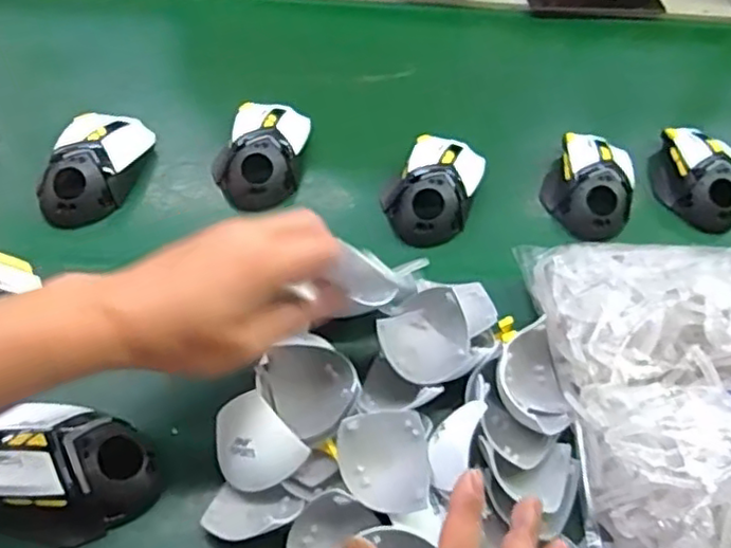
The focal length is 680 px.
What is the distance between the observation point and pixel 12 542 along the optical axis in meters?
0.39

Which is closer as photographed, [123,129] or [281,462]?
[281,462]

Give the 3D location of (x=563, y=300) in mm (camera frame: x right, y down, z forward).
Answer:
(139, 19, 477)

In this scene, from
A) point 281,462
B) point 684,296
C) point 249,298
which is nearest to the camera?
point 249,298

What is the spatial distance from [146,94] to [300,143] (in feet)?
0.58

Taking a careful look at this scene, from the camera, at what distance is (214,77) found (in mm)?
664

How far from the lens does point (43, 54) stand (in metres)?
0.67

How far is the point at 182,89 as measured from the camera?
25.90 inches

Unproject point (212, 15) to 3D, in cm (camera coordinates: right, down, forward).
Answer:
(-16.3, -27.5, 72.2)

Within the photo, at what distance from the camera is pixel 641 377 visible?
1.429ft

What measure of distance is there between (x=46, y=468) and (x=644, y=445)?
0.34m

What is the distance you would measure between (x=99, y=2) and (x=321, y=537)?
61.0 centimetres

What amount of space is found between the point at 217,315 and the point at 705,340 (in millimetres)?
315

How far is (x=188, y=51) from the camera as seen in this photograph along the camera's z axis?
0.68 meters

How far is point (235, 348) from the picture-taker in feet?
1.19

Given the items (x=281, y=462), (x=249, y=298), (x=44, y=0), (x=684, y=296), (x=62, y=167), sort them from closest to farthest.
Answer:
(x=249, y=298) < (x=281, y=462) < (x=684, y=296) < (x=62, y=167) < (x=44, y=0)

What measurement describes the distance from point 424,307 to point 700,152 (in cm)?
31.7

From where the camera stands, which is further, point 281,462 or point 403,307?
point 403,307

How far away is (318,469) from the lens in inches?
16.26

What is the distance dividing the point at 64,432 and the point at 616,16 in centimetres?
72.9

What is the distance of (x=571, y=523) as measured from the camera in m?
0.41

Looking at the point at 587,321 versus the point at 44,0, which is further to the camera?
the point at 44,0

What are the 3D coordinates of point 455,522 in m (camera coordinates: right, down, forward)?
(0.045, 0.125, 0.340)
